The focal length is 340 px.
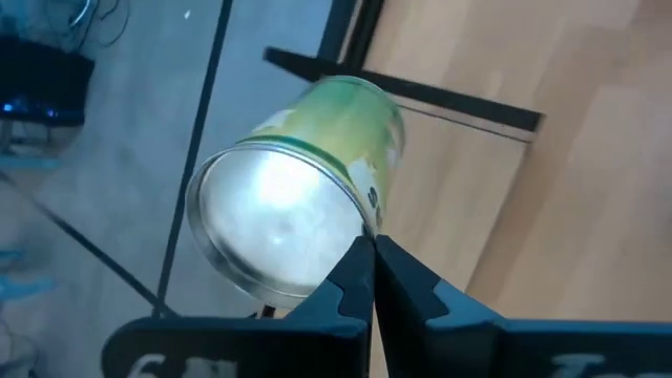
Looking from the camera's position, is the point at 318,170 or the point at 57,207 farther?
the point at 57,207

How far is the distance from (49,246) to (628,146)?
3.453m

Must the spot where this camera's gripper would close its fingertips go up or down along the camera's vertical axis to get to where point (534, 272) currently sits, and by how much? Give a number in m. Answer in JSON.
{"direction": "down", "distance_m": 0.062}

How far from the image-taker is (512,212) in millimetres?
348

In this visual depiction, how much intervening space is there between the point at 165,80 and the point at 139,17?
0.462 m

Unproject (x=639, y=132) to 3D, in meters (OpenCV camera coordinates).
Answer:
(0.268, -0.053, 0.299)

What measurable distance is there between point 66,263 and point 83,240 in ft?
1.032

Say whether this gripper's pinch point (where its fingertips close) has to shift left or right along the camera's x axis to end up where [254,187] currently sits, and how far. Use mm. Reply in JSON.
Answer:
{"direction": "left", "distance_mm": 41}

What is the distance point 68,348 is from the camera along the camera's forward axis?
2547mm

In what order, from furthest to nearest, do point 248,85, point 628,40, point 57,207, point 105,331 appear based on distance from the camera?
1. point 57,207
2. point 105,331
3. point 248,85
4. point 628,40

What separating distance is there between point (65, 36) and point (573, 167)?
3.031 meters

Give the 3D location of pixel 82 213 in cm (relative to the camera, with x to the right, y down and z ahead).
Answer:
(-181.5, 14.9, 238.0)

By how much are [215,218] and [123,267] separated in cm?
248.8

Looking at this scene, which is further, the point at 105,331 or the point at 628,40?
the point at 105,331

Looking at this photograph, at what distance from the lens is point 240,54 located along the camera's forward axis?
1.627 m

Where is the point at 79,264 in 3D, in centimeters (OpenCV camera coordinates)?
(-188.1, 51.8, 243.5)

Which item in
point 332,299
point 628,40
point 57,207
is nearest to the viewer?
point 332,299

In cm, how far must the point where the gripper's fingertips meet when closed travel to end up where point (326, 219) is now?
2.1

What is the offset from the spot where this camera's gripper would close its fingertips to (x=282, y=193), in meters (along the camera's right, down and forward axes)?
(-0.030, -0.019, 0.014)

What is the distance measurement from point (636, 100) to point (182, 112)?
1939 mm

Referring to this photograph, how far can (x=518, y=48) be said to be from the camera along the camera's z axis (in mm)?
341

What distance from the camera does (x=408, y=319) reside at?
0.067 metres

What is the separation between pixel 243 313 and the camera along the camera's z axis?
66.70 inches

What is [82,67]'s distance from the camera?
220.9 centimetres

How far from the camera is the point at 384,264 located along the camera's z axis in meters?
0.085

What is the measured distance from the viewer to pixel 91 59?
223.3cm

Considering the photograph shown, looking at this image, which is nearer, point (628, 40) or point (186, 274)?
point (628, 40)
